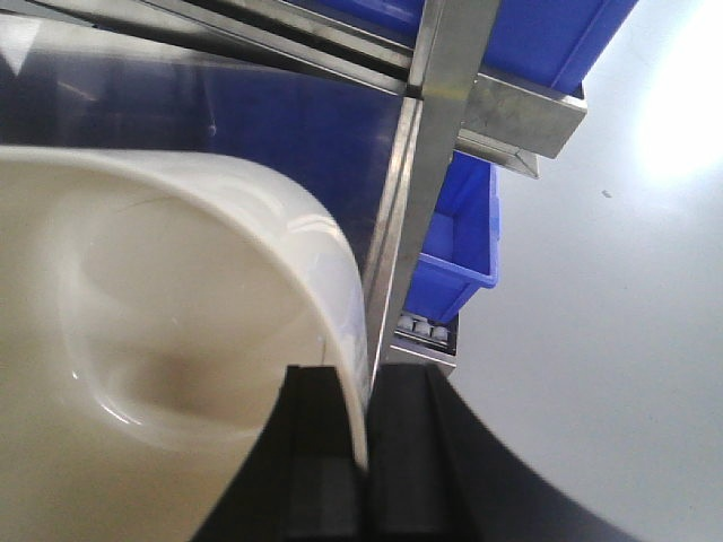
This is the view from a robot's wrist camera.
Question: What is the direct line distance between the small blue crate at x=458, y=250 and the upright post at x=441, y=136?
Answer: About 658 millimeters apart.

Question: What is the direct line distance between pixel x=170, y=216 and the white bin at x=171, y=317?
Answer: About 35 millimeters apart.

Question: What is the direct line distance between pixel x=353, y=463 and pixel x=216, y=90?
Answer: About 453 millimeters apart.

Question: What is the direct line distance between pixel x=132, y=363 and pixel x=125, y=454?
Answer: About 28 millimeters apart.

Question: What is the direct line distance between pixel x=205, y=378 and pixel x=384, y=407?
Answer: About 100 millimeters apart.

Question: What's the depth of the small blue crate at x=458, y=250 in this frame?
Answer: I'd say 1209 millimeters.

